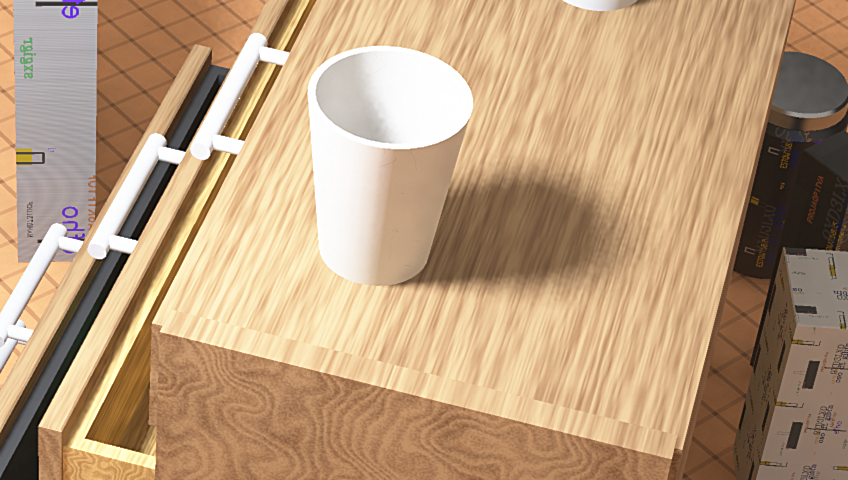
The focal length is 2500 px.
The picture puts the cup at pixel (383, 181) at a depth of 4 ft.
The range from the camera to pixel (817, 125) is 5 ft.
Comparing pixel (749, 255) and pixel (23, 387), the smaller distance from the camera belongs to pixel (23, 387).
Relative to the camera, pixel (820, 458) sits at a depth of 5 ft.
